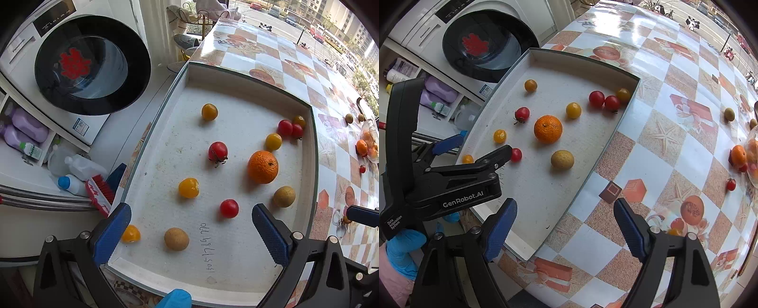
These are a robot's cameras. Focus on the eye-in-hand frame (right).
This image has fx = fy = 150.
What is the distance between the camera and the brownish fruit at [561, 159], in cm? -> Approx. 17.2 centimetres
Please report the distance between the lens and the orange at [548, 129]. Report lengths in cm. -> Approx. 17.3 centimetres
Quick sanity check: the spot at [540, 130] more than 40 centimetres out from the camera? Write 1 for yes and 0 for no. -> 0
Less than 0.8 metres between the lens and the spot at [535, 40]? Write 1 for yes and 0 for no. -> 1
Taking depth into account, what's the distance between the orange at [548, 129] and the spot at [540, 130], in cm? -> Approx. 0.9 centimetres
